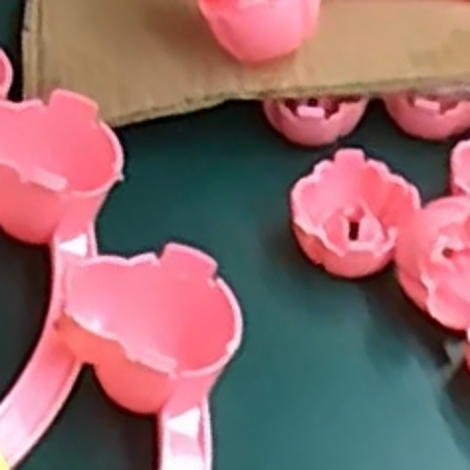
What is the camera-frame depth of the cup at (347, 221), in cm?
49.9
